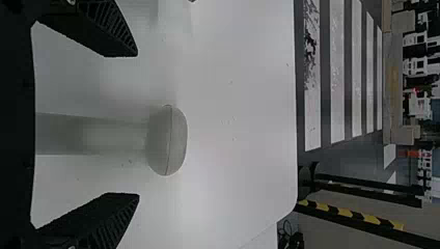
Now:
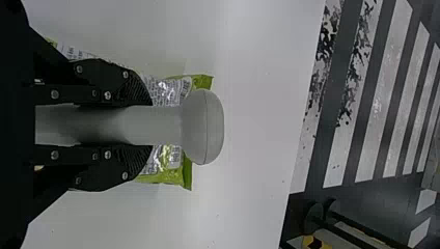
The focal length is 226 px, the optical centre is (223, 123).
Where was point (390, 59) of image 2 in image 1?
[336, 25]
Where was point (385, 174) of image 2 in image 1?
[354, 134]
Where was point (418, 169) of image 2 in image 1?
[378, 127]
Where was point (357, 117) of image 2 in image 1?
[320, 80]
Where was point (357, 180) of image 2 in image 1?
[332, 141]
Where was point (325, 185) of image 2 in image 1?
[306, 148]
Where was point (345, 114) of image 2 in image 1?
[309, 77]
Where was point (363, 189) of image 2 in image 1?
[339, 148]
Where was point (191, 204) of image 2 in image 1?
[202, 56]
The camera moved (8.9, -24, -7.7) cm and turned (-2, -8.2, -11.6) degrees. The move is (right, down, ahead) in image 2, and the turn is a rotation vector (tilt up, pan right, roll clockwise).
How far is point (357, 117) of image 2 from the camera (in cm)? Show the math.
Same point in image 1: (320, 80)
Lens distortion: small
Without the rotation = (320, 80) rotated by (2, 8.2, 11.6) degrees = (370, 94)
Parallax in y = 94 - 117 = -23 px
Pixels from centre = 94 - 123 = -29 px
Depth = (focal length · move down - pixels from centre · move ahead) / parallax = (226 · (-24) - (-29) · (-7.7)) / (-23) = (-5424 - 223.3) / (-23) = -5647.3 / (-23) = 245.5 cm
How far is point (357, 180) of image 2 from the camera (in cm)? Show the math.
Same point in image 1: (332, 141)
Lens distortion: small
Without the rotation = (332, 141) rotated by (2, 8.2, 11.6) degrees = (369, 161)
Parallax in y = 161 - 180 = -19 px
Pixels from centre = 161 - 123 = 38 px
Depth = (focal length · move down - pixels from centre · move ahead) / parallax = (226 · (-24) - 38 · (-7.7)) / (-19) = (-5424 - (-292.6)) / (-19) = -5131.4 / (-19) = 270.1 cm
